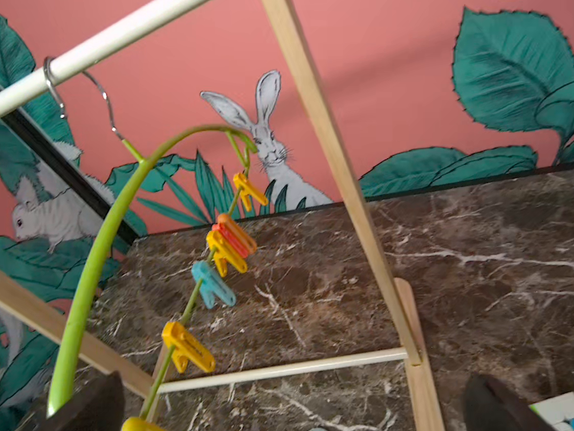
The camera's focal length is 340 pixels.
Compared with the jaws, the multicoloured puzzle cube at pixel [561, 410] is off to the right.
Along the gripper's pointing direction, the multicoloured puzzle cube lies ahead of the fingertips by 138 mm.
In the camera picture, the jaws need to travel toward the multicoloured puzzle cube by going down.
